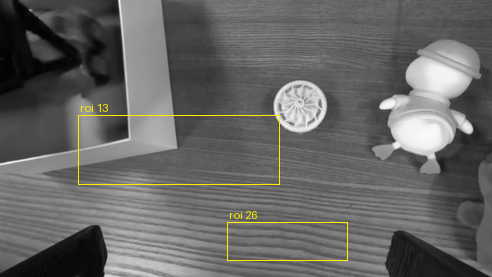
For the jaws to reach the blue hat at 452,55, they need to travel 16.7 centimeters right, 3.1 centimeters up and 17.7 centimeters forward.
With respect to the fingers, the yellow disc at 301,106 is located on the right.
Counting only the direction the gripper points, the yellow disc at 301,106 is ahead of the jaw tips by 19.9 centimeters.
